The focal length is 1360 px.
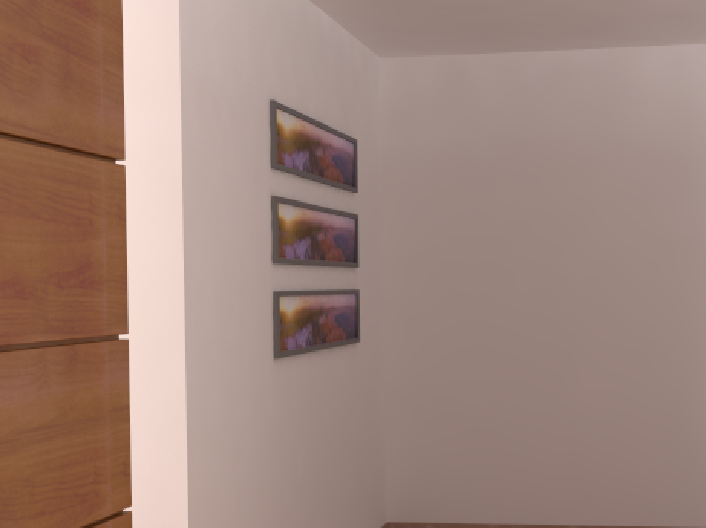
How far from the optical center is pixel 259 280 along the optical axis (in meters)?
4.85

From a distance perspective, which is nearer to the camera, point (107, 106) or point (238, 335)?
point (107, 106)

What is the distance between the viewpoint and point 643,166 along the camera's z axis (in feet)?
22.1

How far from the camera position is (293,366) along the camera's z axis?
17.3 ft

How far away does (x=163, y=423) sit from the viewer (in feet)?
13.4

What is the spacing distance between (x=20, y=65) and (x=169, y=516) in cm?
212

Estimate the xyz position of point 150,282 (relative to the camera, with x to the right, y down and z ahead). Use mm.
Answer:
(-605, 57, 4111)

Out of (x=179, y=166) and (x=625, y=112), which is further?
(x=625, y=112)

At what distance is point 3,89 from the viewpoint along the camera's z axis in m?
2.21

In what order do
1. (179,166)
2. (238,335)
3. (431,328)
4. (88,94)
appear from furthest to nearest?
1. (431,328)
2. (238,335)
3. (179,166)
4. (88,94)

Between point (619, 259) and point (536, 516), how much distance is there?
53.9 inches

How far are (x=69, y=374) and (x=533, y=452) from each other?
4.69 metres

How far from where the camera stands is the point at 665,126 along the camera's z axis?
6.71 m

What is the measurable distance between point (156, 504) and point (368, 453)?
2.58 meters

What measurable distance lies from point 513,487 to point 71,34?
4.83 m

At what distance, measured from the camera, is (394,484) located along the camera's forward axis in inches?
275

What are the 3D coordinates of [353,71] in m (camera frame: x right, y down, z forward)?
(0.00, -0.90, 6.40)

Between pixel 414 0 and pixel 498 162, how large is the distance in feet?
4.78

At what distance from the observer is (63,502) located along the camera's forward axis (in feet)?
7.81

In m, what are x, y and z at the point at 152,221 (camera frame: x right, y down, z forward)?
(-0.60, -0.13, 4.11)

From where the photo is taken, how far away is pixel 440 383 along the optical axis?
273 inches

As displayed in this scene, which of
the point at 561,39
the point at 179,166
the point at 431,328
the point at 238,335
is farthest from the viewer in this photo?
the point at 431,328
